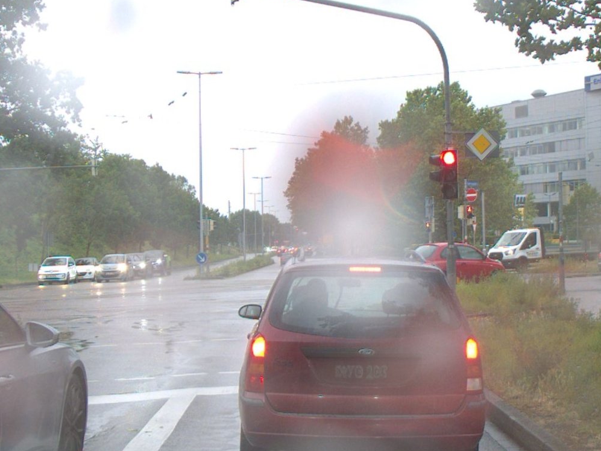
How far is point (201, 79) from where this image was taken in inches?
2018

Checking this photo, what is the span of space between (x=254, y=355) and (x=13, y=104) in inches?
2447

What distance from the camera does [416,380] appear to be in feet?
19.8

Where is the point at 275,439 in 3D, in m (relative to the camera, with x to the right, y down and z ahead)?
(-0.16, 1.27, 6.05)

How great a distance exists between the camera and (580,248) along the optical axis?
716cm

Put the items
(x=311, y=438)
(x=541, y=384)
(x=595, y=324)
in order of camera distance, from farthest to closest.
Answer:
(x=595, y=324) → (x=541, y=384) → (x=311, y=438)

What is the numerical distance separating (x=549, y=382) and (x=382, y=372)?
12.7ft

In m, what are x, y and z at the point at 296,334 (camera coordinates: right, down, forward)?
(-0.02, 0.65, 6.06)

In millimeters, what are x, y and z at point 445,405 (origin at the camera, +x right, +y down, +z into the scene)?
(904, 1072, 6029)

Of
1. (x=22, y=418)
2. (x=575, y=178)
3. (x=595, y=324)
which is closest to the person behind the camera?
(x=22, y=418)

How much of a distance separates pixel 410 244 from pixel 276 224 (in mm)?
856

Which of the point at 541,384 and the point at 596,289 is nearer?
the point at 596,289

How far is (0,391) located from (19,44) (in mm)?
67589

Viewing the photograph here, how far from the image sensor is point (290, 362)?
6081mm

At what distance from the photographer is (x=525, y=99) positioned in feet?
23.8

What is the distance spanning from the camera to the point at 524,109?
7172 mm

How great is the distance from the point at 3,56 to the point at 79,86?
5.14 metres

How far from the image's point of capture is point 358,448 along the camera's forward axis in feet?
19.7

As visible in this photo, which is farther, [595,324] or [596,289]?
[595,324]

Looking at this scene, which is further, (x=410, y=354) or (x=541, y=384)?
(x=541, y=384)

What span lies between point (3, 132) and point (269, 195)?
59.0 meters

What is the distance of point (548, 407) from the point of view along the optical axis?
8.62m

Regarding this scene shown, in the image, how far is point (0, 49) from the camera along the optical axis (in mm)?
66275
